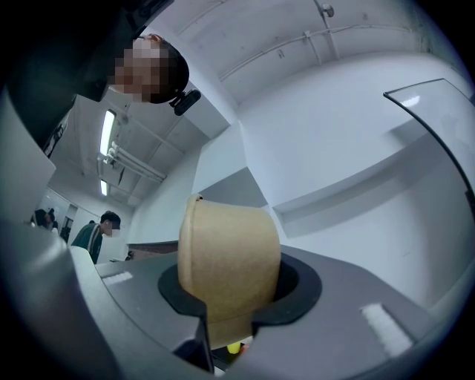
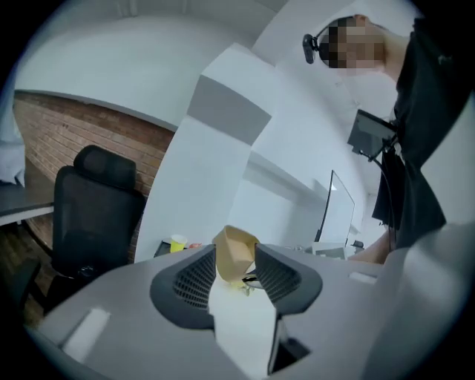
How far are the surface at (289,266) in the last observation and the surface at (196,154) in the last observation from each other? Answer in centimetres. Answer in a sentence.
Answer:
distance from the surface at (289,266) in the last observation to the surface at (196,154) in the last observation is roughly 56.0 centimetres
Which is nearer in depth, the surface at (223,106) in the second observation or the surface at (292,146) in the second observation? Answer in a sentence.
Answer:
Between the surface at (292,146) in the second observation and the surface at (223,106) in the second observation, the nearer to the camera turns out to be the surface at (223,106) in the second observation.
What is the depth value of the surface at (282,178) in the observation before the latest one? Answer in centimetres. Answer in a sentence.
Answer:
Looking through the camera, the surface at (282,178) in the observation before the latest one is about 55.7 centimetres away.
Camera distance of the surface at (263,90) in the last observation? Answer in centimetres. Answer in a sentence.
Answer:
From the lens, the surface at (263,90) in the last observation is about 49.5 centimetres away.
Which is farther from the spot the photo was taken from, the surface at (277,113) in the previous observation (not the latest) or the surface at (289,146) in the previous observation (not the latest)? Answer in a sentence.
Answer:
Between the surface at (289,146) in the previous observation (not the latest) and the surface at (277,113) in the previous observation (not the latest), the one that lies farther from the camera is the surface at (277,113) in the previous observation (not the latest).
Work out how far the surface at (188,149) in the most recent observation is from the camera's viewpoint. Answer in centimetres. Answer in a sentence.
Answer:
From where the picture was taken, the surface at (188,149) in the most recent observation is about 50.3 centimetres away.
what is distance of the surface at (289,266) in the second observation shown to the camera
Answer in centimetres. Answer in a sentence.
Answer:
The surface at (289,266) in the second observation shown sits 6.2 centimetres from the camera.
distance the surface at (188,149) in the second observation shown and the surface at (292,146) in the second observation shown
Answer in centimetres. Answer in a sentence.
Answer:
Going straight from the surface at (188,149) in the second observation shown to the surface at (292,146) in the second observation shown covers 79.7 centimetres.
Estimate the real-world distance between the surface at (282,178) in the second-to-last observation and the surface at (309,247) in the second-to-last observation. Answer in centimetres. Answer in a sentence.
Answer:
Between the surface at (282,178) in the second-to-last observation and the surface at (309,247) in the second-to-last observation, the distance is 38.2 centimetres.
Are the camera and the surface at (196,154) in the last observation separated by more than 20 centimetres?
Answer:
Yes.
